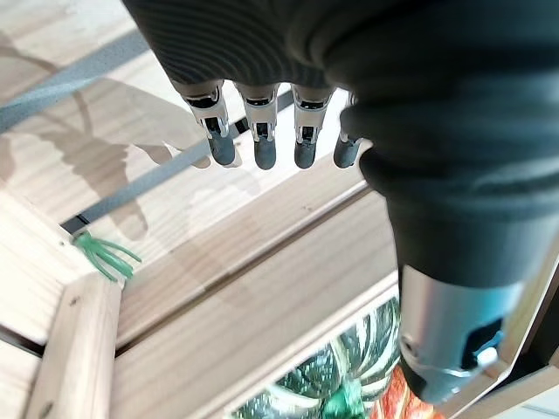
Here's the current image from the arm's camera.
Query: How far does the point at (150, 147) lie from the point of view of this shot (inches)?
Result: Close to 7.8 in.
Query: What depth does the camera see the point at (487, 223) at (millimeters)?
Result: The camera is 47 mm from the point at (487, 223).
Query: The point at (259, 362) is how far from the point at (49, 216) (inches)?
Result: I get 6.9 in.
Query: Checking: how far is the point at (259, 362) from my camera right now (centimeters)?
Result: Roughly 15.3 cm from the viewpoint.
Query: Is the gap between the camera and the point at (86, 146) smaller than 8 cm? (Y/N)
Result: N
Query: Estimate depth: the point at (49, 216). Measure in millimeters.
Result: 192 mm.
